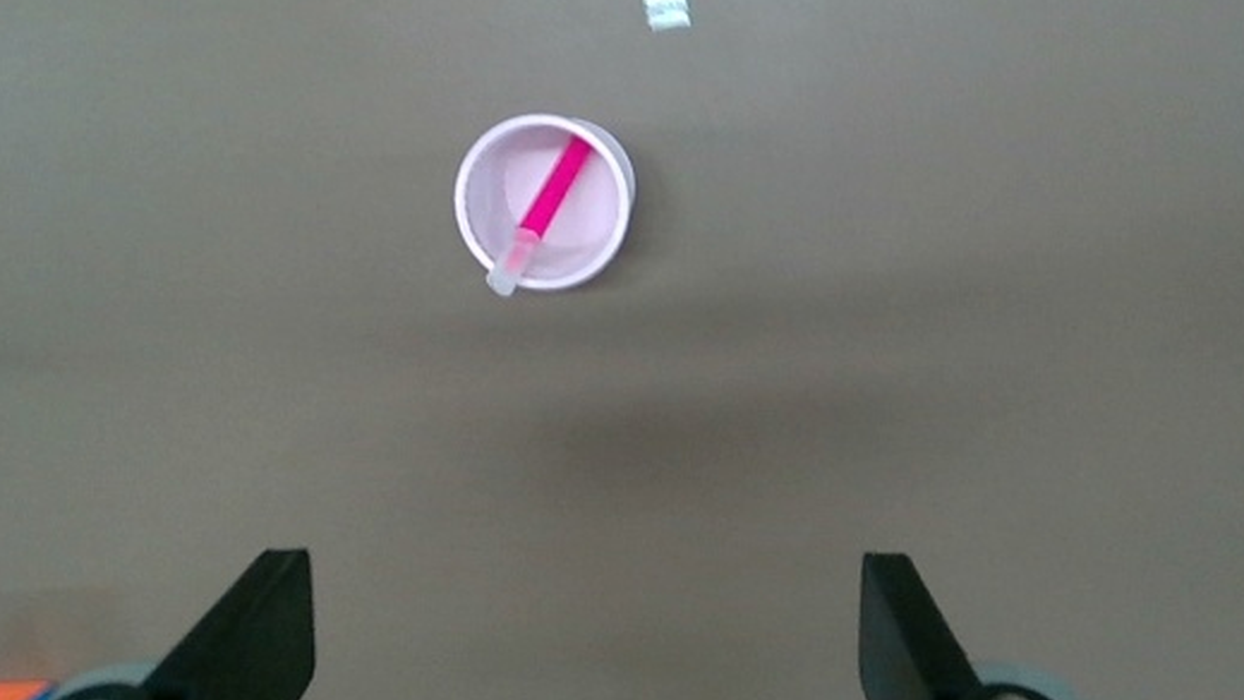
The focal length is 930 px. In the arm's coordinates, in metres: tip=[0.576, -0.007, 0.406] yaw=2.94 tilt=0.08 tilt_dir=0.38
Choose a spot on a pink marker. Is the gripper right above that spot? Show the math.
Pink marker: pixel (511, 264)
Spot straight below the gripper: (680, 235)
Error right in the picture ≈ -0.085 m
Error up in the picture ≈ -0.003 m
Picture right, in the arm's axes = (cos(yaw), sin(yaw)) = (cos(2.94), sin(2.94)) = (-0.980, 0.200)
Picture up, in the arm's axes = (-sin(yaw), cos(yaw)) = (-0.200, -0.980)
Move = error right × picture right + error up × picture up = -0.085 × (-0.980, 0.200) + (-0.003) × (-0.200, -0.980) = (0.084, -0.014) m
New position = tip + move = (0.576, -0.007) + (0.084, -0.014) = (0.660, -0.021) m
Length of the move = √(0.084² + (-0.014)²) = 0.085 m
Lined up (within 0.02 m)? 0.085 ≥ 0.02, so no
